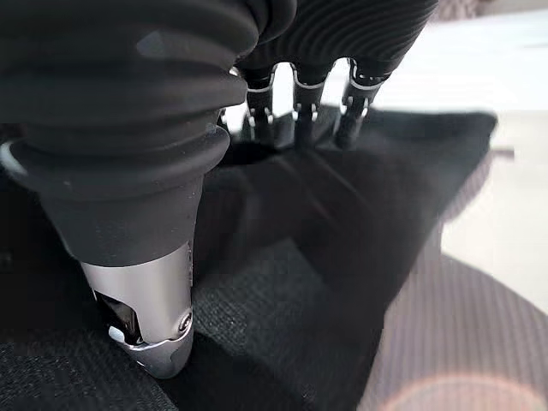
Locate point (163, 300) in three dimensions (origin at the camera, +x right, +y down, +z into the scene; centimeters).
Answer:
(-2.5, 2.1, 6.9)

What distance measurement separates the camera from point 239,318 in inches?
4.20

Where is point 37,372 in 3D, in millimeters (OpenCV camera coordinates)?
(-69, 47, 81)

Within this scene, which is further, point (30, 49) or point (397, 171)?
point (397, 171)

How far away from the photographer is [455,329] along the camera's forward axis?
0.11 metres

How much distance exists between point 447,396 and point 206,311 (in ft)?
0.32

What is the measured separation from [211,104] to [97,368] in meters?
0.09

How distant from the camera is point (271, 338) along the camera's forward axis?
10.6 cm

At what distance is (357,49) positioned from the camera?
3.37 inches

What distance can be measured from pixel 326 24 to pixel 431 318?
12.1 centimetres

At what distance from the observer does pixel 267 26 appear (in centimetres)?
6.1

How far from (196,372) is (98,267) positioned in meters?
0.06

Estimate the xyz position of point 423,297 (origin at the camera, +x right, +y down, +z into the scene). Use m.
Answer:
(0.074, 0.036, 0.123)

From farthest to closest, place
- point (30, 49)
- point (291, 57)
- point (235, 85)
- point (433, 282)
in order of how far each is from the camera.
point (433, 282)
point (291, 57)
point (235, 85)
point (30, 49)

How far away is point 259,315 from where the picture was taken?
0.11 meters

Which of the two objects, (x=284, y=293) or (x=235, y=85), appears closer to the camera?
(x=235, y=85)

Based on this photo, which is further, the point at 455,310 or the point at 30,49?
the point at 455,310

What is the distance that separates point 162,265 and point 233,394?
0.197 ft

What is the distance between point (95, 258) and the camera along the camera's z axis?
0.06 m

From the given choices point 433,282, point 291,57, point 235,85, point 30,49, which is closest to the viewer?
point 30,49

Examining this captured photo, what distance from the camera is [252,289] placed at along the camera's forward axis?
0.371ft

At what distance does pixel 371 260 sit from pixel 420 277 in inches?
0.96

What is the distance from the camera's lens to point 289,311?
0.367 ft
